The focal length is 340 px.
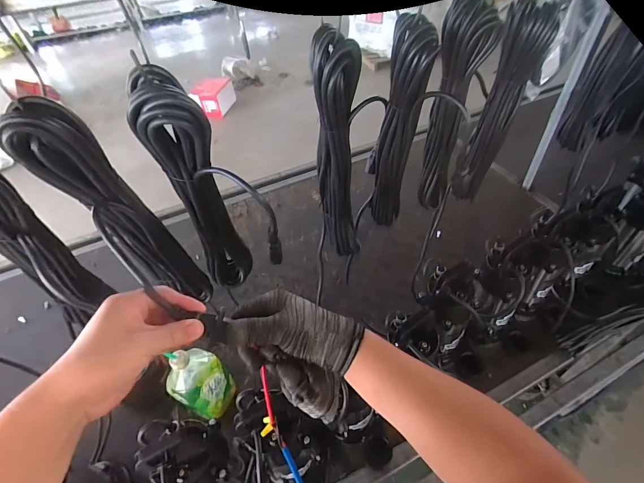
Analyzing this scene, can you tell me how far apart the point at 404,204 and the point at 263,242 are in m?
0.485

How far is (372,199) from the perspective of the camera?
2.122ft

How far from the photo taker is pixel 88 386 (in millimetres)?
305

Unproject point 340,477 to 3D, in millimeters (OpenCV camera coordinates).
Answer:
(38, 459, 670)

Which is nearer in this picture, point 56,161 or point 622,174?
point 56,161

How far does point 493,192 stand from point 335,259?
2.711 feet

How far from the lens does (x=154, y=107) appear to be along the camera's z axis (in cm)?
32.0

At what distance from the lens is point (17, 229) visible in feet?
1.249

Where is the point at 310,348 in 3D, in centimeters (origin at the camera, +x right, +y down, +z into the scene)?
(-1.2, 11.7, 38.0)

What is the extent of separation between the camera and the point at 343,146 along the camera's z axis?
472 millimetres

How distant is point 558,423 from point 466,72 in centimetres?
156.9

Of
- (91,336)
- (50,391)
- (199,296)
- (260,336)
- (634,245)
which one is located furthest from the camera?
(634,245)

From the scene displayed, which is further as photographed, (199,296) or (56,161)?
(199,296)

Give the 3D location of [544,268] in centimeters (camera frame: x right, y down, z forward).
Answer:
(48.5, 5.9, 71.3)

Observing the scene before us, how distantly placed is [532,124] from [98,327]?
1.304 meters

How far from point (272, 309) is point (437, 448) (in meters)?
0.229

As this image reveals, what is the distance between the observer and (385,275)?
0.966m

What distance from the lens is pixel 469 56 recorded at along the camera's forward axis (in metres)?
0.468

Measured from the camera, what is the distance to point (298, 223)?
118.6cm

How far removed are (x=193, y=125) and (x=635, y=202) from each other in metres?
1.053

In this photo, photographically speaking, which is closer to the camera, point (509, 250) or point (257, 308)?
point (257, 308)

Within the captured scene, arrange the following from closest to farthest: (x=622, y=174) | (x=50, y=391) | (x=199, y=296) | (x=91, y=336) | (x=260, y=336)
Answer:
(x=50, y=391), (x=91, y=336), (x=260, y=336), (x=199, y=296), (x=622, y=174)

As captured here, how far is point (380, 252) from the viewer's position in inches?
41.69
